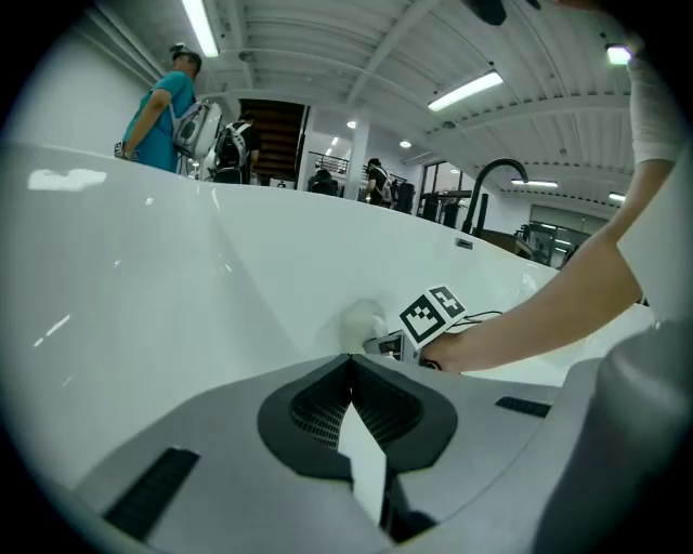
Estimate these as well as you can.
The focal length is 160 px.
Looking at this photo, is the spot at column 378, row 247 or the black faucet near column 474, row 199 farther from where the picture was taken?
the black faucet near column 474, row 199
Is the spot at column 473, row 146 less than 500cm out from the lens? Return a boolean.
true
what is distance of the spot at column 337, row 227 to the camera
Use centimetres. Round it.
37cm
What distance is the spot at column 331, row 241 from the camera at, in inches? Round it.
15in
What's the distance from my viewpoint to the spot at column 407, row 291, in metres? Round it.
0.46m
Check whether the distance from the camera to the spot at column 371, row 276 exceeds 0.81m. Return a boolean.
false
